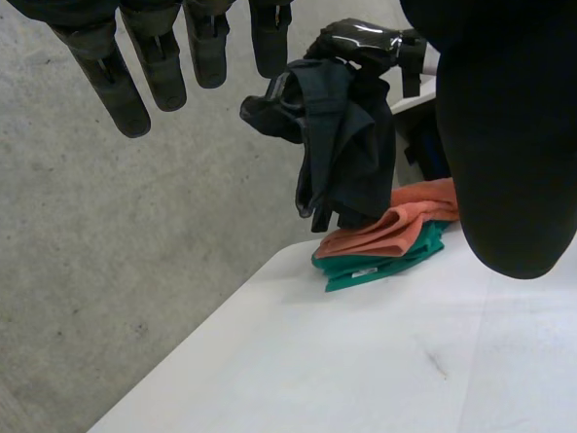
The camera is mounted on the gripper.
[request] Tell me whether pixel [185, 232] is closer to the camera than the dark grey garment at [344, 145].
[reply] No.
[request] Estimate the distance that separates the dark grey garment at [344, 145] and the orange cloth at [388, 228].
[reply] 15.6 centimetres.
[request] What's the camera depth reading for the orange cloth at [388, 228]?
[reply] 59.9 centimetres.
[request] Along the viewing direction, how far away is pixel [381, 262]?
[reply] 63.5 centimetres.
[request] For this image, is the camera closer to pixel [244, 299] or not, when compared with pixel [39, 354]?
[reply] No.
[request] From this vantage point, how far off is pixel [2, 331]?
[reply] 53.3 centimetres.
